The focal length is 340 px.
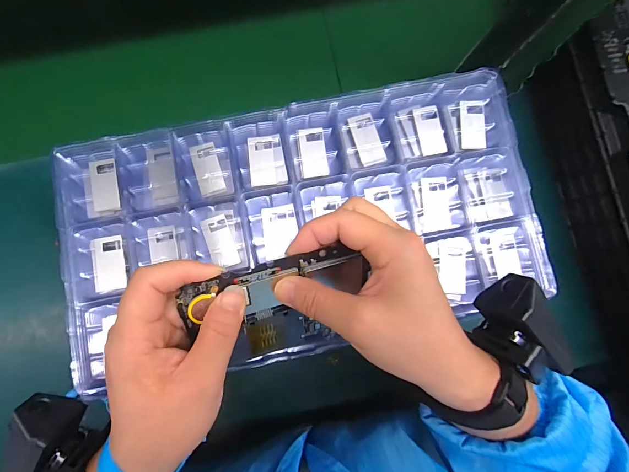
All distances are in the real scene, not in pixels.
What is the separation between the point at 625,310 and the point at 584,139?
0.614ft

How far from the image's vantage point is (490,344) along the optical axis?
0.210 m

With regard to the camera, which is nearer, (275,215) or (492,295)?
(492,295)

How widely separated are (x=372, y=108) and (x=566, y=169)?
272 mm

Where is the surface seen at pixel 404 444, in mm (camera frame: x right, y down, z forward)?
(63, 149, 241)

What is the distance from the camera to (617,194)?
0.365m

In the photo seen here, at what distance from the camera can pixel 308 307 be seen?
0.190 m

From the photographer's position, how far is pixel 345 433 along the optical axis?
0.842 ft

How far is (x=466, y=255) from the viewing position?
11.75 inches

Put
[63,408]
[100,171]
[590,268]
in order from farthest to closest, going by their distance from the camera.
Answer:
1. [590,268]
2. [100,171]
3. [63,408]

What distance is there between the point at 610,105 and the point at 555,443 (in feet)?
1.091

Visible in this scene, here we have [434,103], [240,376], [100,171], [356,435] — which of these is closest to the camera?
[356,435]

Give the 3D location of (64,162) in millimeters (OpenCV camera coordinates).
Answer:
(-211, -62, 272)

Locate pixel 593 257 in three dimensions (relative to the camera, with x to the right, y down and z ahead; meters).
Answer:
(0.318, 0.026, 0.412)

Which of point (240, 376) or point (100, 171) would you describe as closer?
point (100, 171)

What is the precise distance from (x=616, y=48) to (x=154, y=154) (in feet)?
1.512

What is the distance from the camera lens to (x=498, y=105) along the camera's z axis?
31.2 cm

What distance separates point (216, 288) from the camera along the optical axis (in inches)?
7.52

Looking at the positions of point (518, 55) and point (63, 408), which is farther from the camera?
point (518, 55)

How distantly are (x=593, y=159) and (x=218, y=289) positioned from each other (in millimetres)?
413

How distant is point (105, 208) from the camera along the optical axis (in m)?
0.274

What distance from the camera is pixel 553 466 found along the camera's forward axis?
0.205m

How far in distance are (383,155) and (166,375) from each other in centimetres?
23.7
